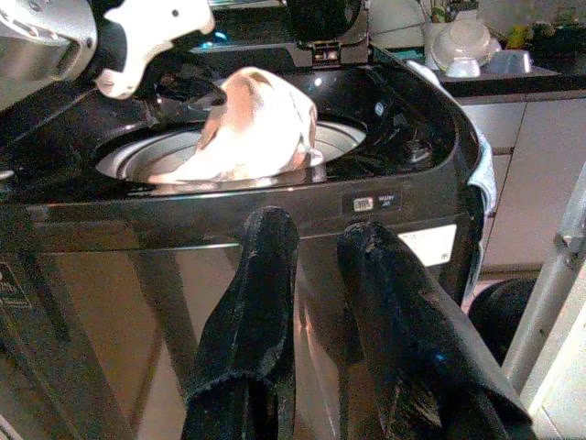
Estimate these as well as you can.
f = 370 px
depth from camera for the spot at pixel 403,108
0.468 meters

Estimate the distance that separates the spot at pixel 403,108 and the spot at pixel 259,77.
0.187 meters

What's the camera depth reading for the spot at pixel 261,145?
0.400 meters

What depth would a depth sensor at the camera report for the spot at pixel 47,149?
0.462 meters

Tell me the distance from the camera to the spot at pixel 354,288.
0.086 meters

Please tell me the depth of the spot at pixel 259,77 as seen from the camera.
0.406 meters

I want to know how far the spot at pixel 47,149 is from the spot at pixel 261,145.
0.280 meters

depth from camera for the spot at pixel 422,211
0.338 meters

